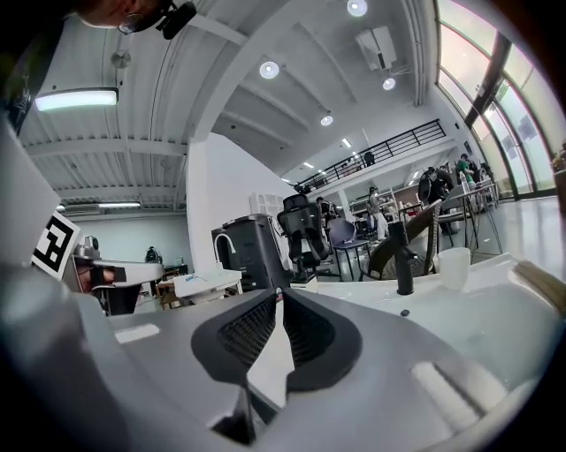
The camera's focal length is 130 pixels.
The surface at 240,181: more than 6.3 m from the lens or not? no
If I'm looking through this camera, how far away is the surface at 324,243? Around 147.0 cm.
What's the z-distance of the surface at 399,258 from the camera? I'd say 25.5 cm.
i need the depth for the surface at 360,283 Its depth is about 38.1 cm.
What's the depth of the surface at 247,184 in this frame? Maybe 318.4 cm.
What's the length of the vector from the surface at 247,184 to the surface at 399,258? 330.2 cm or so.
